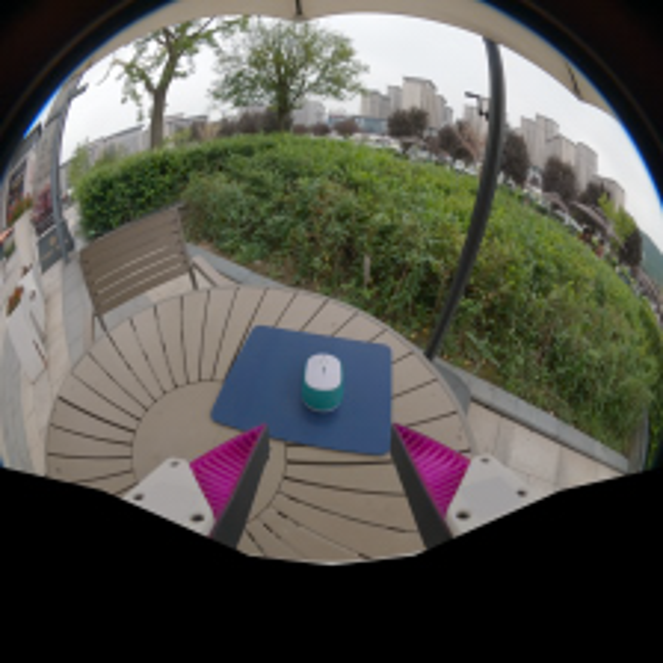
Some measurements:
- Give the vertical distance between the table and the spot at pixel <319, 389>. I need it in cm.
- Approximately 3.7 centimeters.
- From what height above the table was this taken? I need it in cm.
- Approximately 32.6 centimeters.
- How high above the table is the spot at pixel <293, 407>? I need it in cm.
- Approximately 0.0 centimeters.
